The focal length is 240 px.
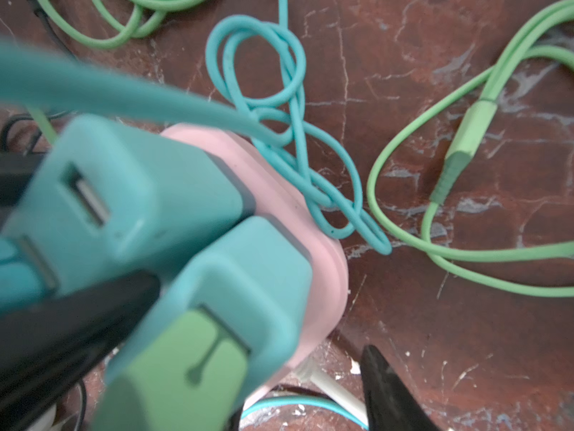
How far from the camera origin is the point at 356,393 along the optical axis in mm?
124

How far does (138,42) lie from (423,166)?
0.516 feet

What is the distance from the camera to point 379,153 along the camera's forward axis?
11.4 centimetres

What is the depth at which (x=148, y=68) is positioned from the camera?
0.13m

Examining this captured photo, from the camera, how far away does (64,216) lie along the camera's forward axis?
0.05 m

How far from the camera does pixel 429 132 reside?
0.11 meters

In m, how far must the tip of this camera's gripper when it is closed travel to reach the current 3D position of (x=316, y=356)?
0.04

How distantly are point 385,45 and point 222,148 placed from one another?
0.09 meters

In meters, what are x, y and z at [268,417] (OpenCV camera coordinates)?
(-0.010, 0.104, 0.133)

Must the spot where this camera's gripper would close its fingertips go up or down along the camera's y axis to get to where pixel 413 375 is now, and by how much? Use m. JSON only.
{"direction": "down", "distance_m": 0.024}

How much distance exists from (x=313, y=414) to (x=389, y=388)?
0.270ft

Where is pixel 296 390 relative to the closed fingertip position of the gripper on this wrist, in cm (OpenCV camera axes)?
(0.1, 3.6, 3.5)

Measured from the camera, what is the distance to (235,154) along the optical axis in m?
0.09

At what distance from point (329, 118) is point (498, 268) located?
0.10 meters

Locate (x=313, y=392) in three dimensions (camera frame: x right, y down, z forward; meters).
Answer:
(0.014, 0.087, 0.127)

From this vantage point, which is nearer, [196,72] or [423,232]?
[423,232]

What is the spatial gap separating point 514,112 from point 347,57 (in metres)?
0.08

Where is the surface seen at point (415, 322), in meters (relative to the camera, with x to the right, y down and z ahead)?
(0.063, 0.049, 0.116)

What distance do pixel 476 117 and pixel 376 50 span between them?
52 millimetres

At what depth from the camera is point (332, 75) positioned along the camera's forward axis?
11.6cm

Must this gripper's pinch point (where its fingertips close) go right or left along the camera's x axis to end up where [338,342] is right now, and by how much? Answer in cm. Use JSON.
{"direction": "right", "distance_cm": 2.2}

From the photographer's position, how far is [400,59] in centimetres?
10.9

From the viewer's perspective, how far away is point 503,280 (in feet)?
0.35
